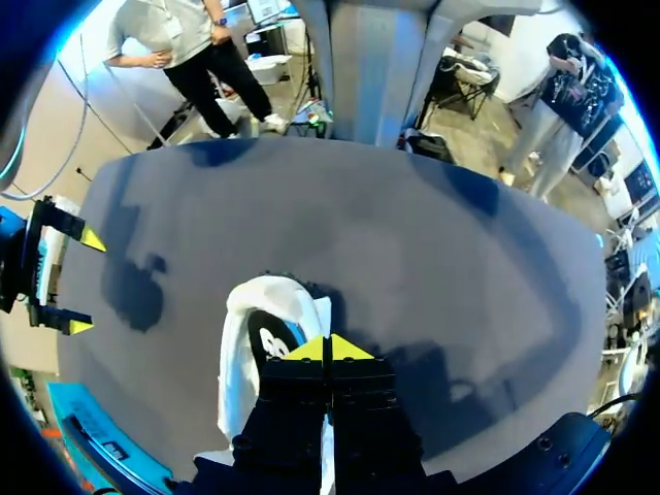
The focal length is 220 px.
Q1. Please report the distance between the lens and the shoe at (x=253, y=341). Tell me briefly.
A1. Measured from the camera, the shoe at (x=253, y=341) is 6.2 inches away.

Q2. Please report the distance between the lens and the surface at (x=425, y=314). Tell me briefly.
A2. The surface at (x=425, y=314) lies at roughly 9.2 inches from the camera.

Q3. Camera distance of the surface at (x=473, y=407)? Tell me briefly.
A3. The surface at (x=473, y=407) has a depth from the camera of 7.4 inches.

